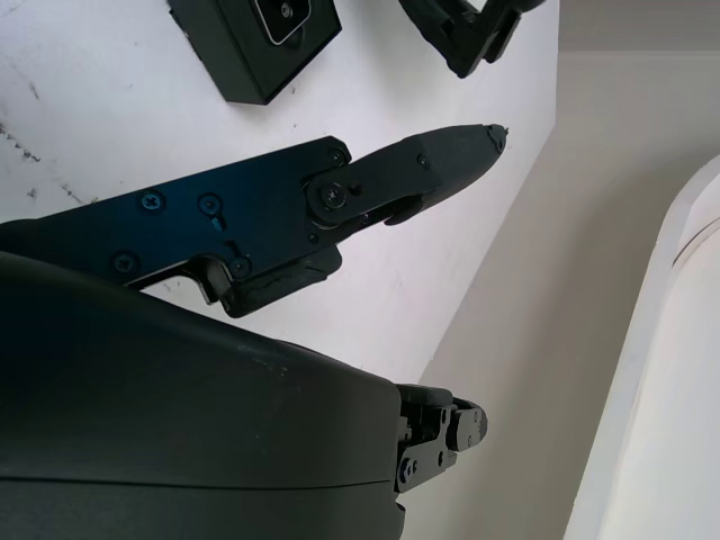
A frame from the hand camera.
[request] Work out how far the box @ (253,39) is from the camera's viewpoint. In mm, please. No need to be exact. Digits only.
[reply] 244
[request] How much distance separates the camera from the spot at (560,280) in mm? No need to be exact. Digits only.
[reply] 1010
[request] More than 520 mm between the camera and the spot at (80,125)?
[reply] no
[request] How much more depth does the spot at (626,45) have than the spot at (564,351) in mm? No need to be exact. Digits only.
[reply] 201
[request] Distance of the spot at (224,47) from the lens in mm? No need to be exact. Digits only.
[reply] 241
[request] Quick check: how far is the spot at (564,351) from the box @ (253,39) in mm? No need to be exact. Digits only.
[reply] 904
[request] Does the spot at (542,255) lie beyond 2000 mm of the camera?
[reply] no
[request] Estimate the distance between the camera and the spot at (602,170). In mm, please. No need to be exact. Digits only.
[reply] 1082
